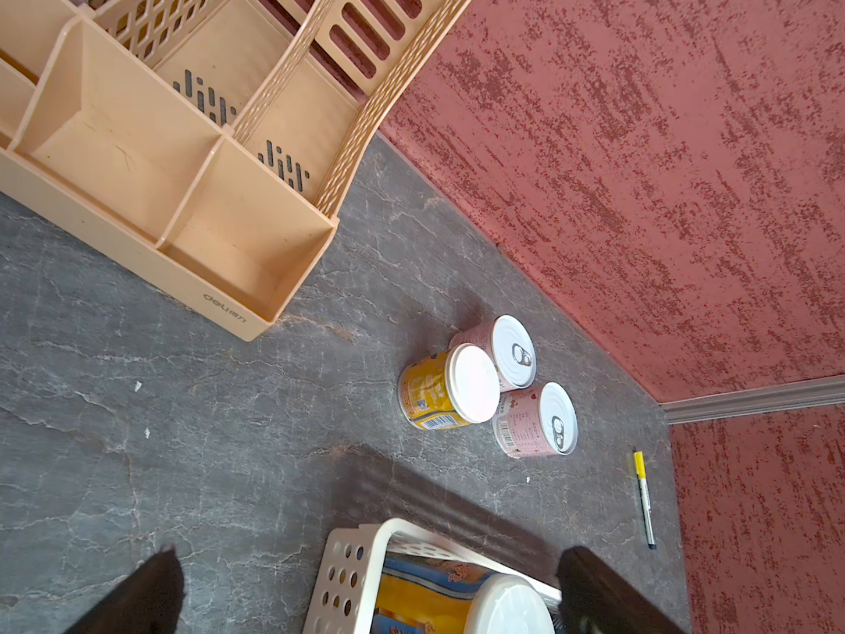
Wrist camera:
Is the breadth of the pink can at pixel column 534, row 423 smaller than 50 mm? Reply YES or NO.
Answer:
NO
